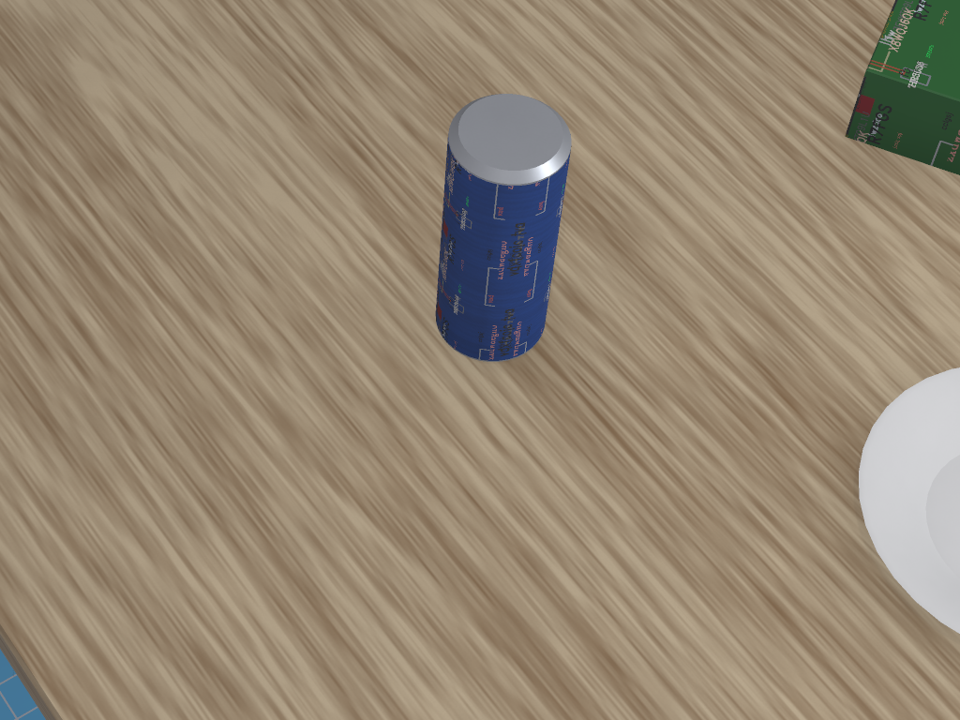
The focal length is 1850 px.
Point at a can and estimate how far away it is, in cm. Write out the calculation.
Pixel: (500, 224)
Edges: (443, 220), (557, 235)
Size in the image = √((557 - 443)² + (235 - 220)²) = 115 px
Real size ≈ 5.1 cm
Distance = focal length · real size / size in the image = 1850 · 5.1 / 115 = 82.0 cm
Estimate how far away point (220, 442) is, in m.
0.847
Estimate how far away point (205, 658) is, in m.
0.782
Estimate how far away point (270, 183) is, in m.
0.942
